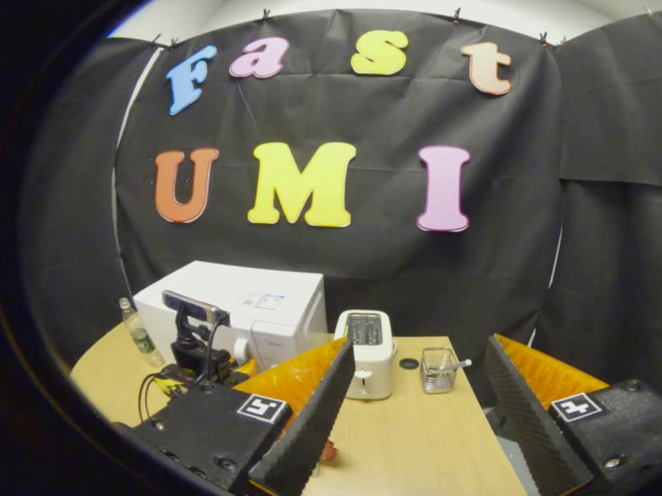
Measured from the camera, the spot at pixel (424, 371) is 0.518 metres away.
The spot at pixel (497, 60) sits 0.596 metres from the camera.
In camera coordinates, the spot at pixel (471, 316) has a depth of 0.816 metres.
The spot at pixel (509, 245) has a depth from the camera of 0.736 metres.
The z-distance from the camera to the spot at pixel (408, 126) is 0.756 metres.
The camera depth at the spot at pixel (574, 359) is 0.526 metres.
